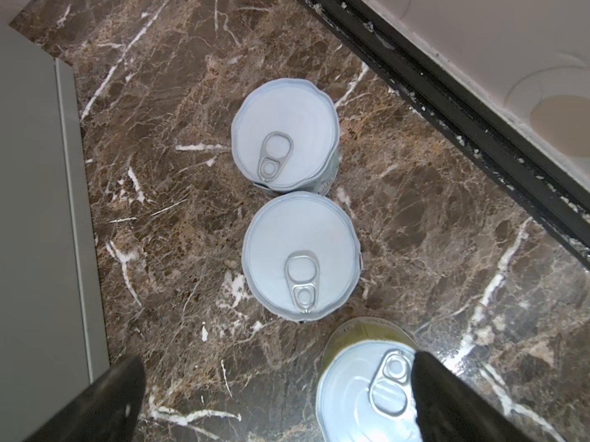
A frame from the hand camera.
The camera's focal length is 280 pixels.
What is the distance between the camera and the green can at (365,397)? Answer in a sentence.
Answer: Measured from the camera, the green can at (365,397) is 16 centimetres away.
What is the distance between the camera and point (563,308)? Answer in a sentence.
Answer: Measured from the camera, point (563,308) is 20 centimetres away.
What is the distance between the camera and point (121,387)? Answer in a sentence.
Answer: Measured from the camera, point (121,387) is 8 centimetres away.
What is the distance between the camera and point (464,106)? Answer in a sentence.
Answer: Measured from the camera, point (464,106) is 29 centimetres away.
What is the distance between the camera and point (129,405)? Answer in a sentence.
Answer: Measured from the camera, point (129,405) is 8 centimetres away.
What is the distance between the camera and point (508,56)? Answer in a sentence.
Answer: Measured from the camera, point (508,56) is 23 centimetres away.
